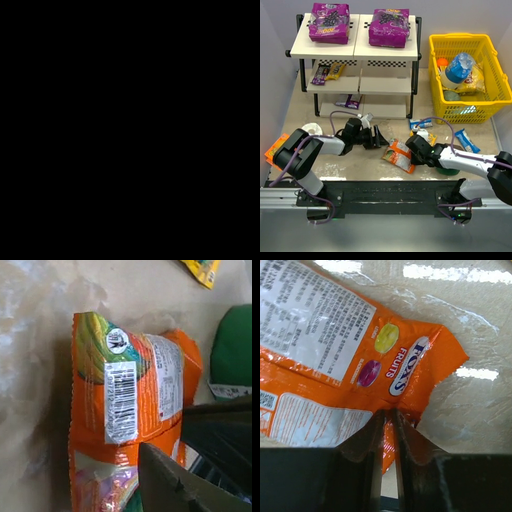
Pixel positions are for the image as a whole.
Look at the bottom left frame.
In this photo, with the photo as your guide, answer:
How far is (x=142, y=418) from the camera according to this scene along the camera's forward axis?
0.168 m

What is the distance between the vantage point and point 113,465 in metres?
0.155

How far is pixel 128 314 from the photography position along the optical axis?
229 mm

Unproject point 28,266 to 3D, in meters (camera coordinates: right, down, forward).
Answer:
(-0.043, -0.053, 0.154)

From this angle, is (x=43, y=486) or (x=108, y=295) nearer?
(x=43, y=486)

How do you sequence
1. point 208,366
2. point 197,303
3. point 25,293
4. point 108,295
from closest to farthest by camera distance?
point 25,293
point 108,295
point 197,303
point 208,366

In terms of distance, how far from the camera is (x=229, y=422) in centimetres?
24.3

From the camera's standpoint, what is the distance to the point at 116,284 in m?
0.213

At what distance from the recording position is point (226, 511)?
0.080 metres

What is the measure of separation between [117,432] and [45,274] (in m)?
0.081

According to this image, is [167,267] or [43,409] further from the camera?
[167,267]

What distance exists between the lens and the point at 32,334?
0.161 metres

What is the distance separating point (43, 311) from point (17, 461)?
0.238ft

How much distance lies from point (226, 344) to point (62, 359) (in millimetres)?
224

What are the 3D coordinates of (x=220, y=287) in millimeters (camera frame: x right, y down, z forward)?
(92, -97, 364)

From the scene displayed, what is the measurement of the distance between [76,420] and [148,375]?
0.041 metres

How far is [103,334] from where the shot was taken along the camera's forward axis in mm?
149
